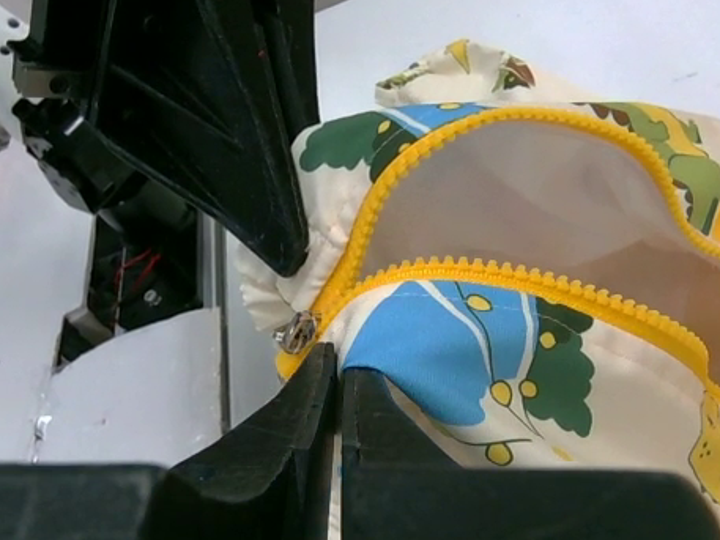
- If I'm looking through this camera, how far away is the spot at <54, 285>? Round it.
- ~55 centimeters
- Find the depth of the spot at <3, 85>. Round it.
- ~40 centimeters
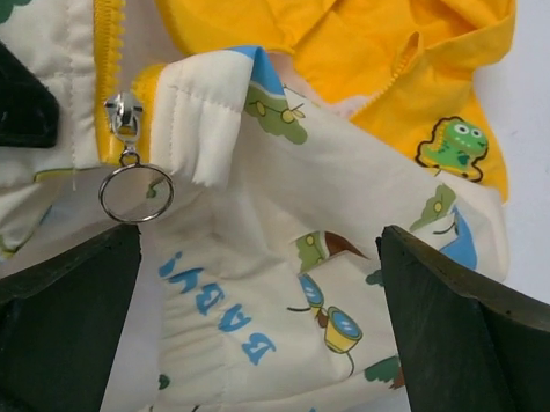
- If I'm looking through this camera, how far away is the spot at <542, 229>? Round it.
- ~35 centimeters
- Find the depth of the spot at <211, 306>. Round it.
- ~19 centimeters
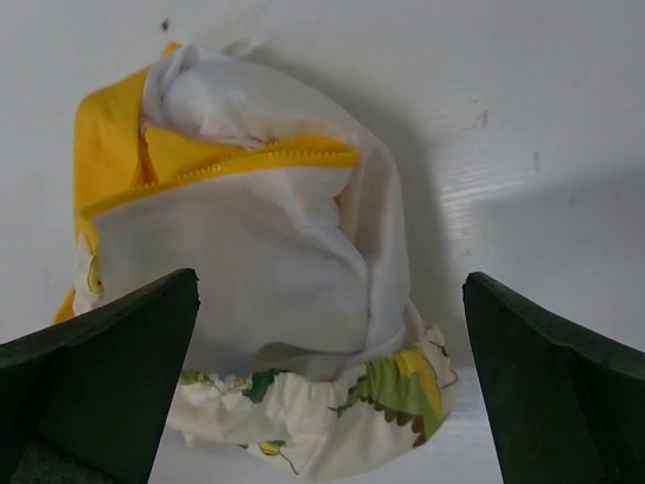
- If I'm looking through this camera, how far away is the spot at <478, 338>? Round it.
- ~13 centimeters
- Find the depth of the spot at <164, 106>. Round it.
- ~30 centimeters
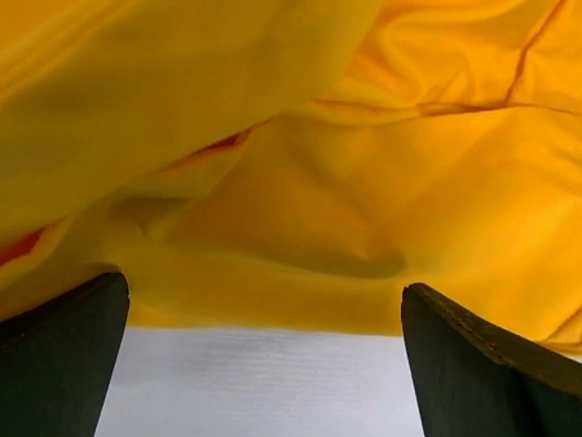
- If I'm looking through this camera, how far away is the spot at <189, 127>? Round it.
- ~13 centimeters
- Find the depth of the spot at <490, 335>. Round it.
- ~10 centimeters
